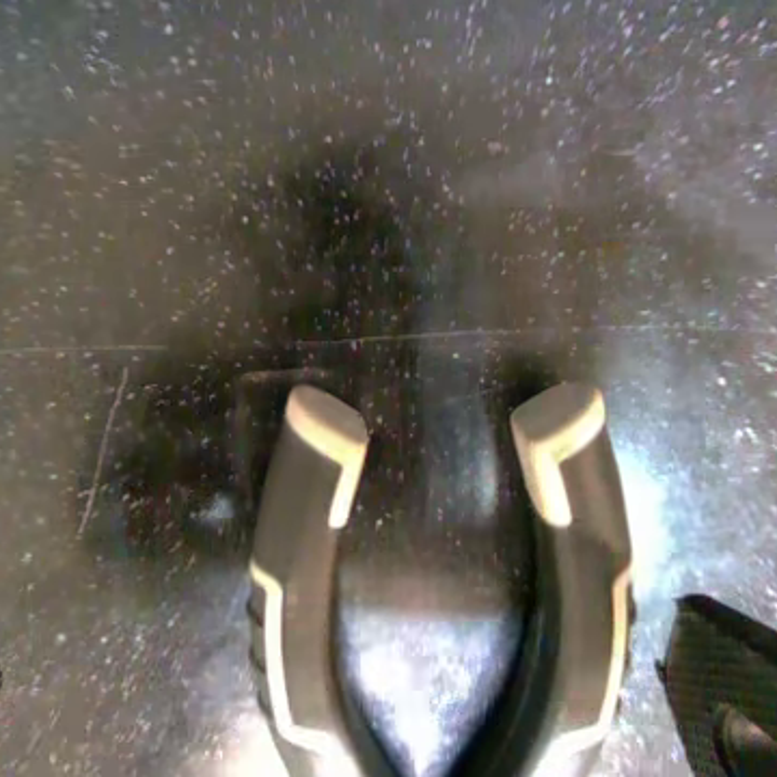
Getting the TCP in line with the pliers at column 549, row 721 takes 3.6 cm to the right and 1.8 cm down.
